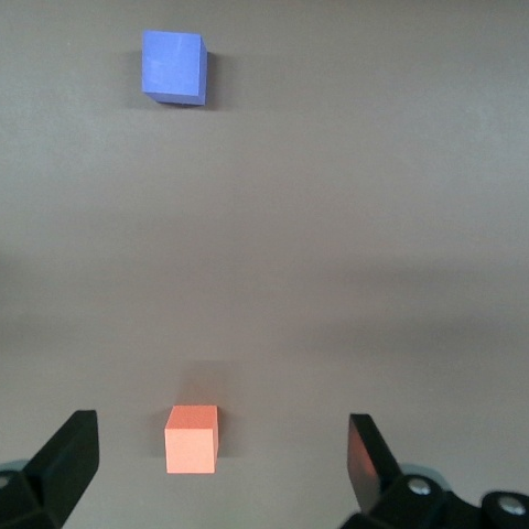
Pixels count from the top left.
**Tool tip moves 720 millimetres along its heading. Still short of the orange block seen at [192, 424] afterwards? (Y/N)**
N.

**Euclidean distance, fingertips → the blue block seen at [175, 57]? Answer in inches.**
15.6

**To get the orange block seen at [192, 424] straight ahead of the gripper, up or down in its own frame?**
down

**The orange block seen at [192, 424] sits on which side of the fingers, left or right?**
left

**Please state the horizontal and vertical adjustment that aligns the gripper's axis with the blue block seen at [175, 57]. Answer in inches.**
2.7 to the left, 9.5 up

